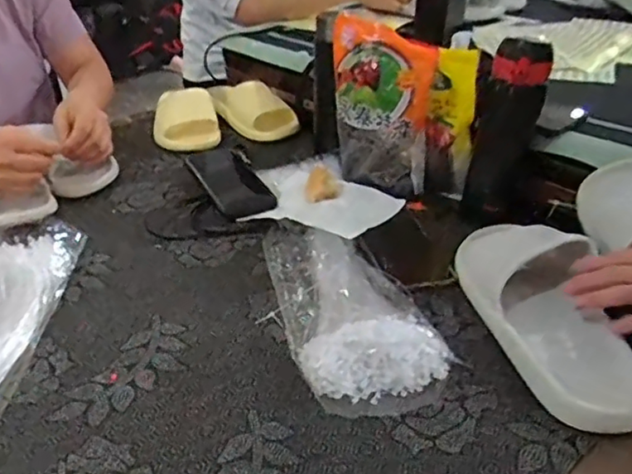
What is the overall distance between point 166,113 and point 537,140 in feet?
1.92

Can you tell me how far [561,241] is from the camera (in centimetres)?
57.5

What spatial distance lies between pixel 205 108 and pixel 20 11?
36.3 cm

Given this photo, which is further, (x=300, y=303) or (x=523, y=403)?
(x=300, y=303)

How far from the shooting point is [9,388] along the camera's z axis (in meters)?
0.52

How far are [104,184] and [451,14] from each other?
0.55 m

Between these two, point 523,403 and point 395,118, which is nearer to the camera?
point 523,403

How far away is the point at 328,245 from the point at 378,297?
0.10 meters

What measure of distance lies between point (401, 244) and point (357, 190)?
0.332ft

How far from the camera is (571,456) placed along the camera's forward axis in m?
0.46

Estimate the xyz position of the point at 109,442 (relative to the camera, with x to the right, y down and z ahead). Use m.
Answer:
(-0.167, 0.166, 0.476)

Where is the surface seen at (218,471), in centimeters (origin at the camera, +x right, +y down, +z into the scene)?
(-7.5, 18.0, 45.5)

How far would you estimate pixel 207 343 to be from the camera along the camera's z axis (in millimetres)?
573

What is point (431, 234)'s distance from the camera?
0.80m

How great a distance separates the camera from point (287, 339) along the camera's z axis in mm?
560

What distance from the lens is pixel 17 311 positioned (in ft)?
1.93

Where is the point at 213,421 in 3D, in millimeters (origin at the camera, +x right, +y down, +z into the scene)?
(-86, 154, 495)

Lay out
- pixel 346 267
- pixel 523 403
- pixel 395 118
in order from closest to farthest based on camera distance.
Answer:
pixel 523 403, pixel 346 267, pixel 395 118

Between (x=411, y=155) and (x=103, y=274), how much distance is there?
0.40 meters

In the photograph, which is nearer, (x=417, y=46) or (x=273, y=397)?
(x=273, y=397)

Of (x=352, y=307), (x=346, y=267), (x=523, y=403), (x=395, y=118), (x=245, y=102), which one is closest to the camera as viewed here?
(x=523, y=403)

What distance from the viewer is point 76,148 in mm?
810

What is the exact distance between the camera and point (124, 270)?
67.6 centimetres
